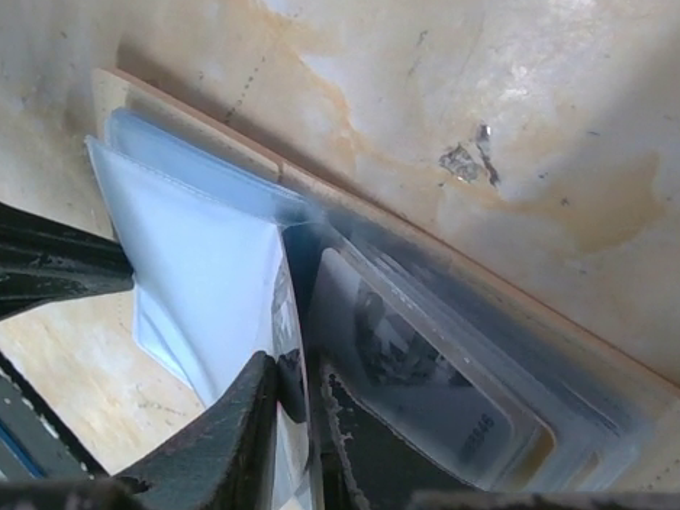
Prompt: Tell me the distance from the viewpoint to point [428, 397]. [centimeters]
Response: 12.5 centimeters

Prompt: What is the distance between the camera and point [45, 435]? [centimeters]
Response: 33.4 centimeters

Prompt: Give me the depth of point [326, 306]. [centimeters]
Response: 13.7 centimeters

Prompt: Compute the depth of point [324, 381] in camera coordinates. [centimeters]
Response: 12.0 centimeters

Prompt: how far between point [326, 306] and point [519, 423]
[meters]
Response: 0.046 meters

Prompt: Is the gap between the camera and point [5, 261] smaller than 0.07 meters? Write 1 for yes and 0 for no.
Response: 0

